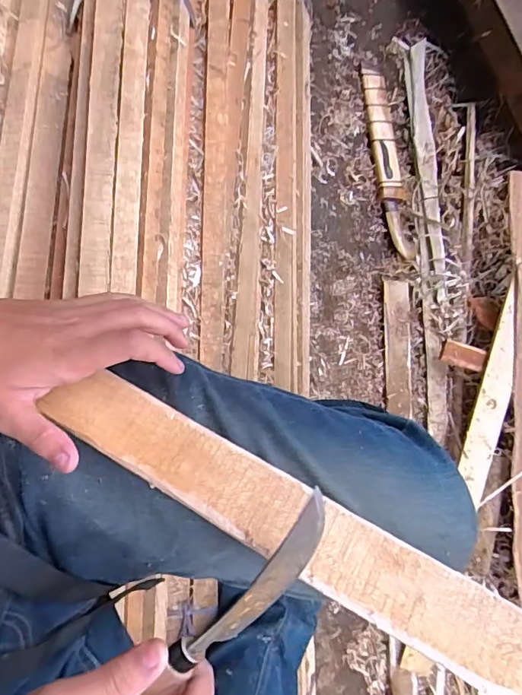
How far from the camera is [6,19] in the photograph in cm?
62.1

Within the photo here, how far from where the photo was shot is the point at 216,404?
12.62 inches

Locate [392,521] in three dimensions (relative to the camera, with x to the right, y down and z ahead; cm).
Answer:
(7.8, 10.3, 27.9)

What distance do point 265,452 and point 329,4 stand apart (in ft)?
3.849

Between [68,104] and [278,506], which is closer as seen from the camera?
[278,506]

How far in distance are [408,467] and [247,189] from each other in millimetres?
545

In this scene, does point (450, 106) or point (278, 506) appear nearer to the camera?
point (278, 506)

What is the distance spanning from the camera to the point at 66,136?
0.594 metres

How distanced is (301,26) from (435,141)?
39.4 centimetres

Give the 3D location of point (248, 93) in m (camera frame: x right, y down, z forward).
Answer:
(-0.020, -0.406, 0.752)

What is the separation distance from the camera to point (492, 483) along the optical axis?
89.9 cm

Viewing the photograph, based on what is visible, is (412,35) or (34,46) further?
(412,35)

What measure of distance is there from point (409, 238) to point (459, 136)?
27.3 cm

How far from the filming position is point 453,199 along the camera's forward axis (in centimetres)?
105.2

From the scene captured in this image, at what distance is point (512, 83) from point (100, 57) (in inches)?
35.08

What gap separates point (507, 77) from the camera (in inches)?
40.49

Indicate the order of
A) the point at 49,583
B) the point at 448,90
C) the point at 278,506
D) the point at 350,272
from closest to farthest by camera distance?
the point at 278,506, the point at 49,583, the point at 350,272, the point at 448,90

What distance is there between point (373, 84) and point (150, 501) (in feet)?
3.659

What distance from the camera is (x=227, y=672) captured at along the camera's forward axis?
532 millimetres

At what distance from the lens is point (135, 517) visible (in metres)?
0.309

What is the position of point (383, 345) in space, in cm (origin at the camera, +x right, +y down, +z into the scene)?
(26.5, -0.4, 102.2)

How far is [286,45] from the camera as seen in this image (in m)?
0.819

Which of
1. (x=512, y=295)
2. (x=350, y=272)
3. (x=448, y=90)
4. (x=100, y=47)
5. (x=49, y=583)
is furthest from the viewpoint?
(x=448, y=90)
